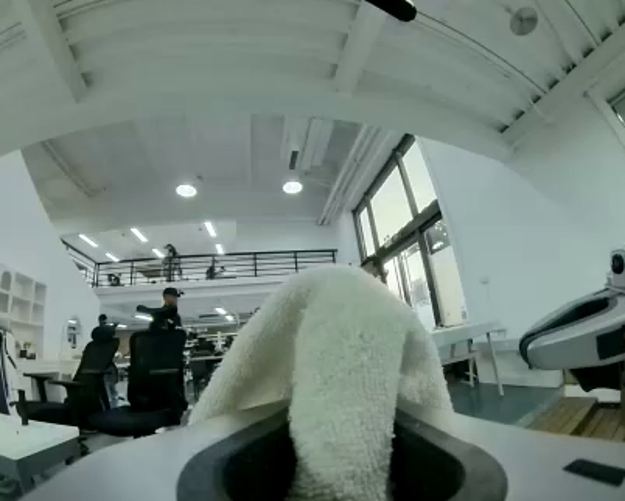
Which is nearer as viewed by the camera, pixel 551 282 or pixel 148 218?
pixel 551 282

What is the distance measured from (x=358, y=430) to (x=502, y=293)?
3277 mm

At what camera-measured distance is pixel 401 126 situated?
79.56 inches

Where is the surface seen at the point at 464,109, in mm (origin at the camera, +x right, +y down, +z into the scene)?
(1507, -1515, 2017)

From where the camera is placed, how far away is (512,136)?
6.974 ft

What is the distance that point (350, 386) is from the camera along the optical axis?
0.07 metres

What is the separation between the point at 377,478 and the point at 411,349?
0.05m

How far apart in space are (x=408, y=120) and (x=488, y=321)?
259.0 cm

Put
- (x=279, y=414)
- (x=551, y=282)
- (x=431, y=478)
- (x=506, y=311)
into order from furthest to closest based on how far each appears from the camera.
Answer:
(x=506, y=311), (x=551, y=282), (x=279, y=414), (x=431, y=478)

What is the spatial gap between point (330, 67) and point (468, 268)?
117.81 inches

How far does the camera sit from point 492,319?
2.44 m

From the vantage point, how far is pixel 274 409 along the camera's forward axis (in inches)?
3.09

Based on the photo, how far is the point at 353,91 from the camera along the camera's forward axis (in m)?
1.86

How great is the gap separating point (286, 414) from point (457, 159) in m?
4.15

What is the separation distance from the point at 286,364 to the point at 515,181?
338.0cm

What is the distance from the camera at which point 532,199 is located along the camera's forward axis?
2023mm

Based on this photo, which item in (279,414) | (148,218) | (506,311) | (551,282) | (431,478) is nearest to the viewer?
(431,478)

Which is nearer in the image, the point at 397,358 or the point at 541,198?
the point at 397,358

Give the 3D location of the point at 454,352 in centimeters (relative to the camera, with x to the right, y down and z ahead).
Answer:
(141.9, 99.2, 195.0)

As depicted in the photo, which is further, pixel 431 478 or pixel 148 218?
pixel 148 218

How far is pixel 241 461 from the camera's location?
0.06 metres

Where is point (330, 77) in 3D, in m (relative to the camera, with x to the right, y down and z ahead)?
(0.127, -1.531, 1.877)

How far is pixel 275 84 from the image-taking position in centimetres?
180.3
